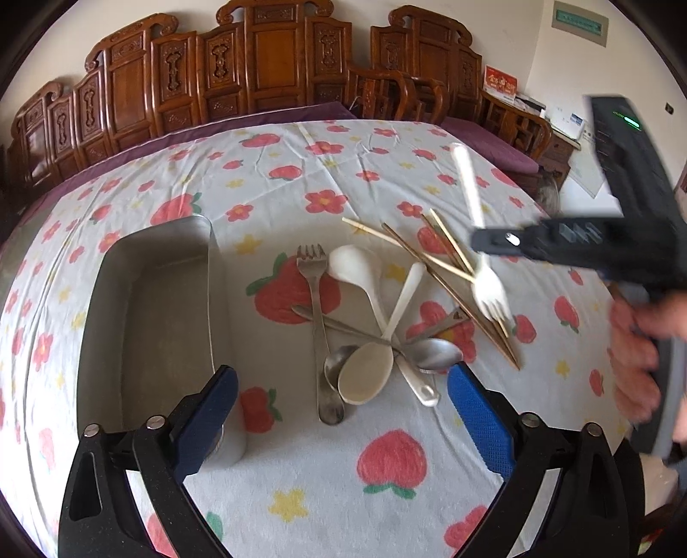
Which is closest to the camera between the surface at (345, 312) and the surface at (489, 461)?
the surface at (489, 461)
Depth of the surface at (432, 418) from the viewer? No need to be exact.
17 centimeters
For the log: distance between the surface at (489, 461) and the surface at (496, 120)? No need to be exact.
162 centimeters
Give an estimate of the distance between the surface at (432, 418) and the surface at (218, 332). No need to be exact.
17 centimeters
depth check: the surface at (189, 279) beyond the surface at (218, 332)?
yes
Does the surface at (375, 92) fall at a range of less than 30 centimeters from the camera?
no
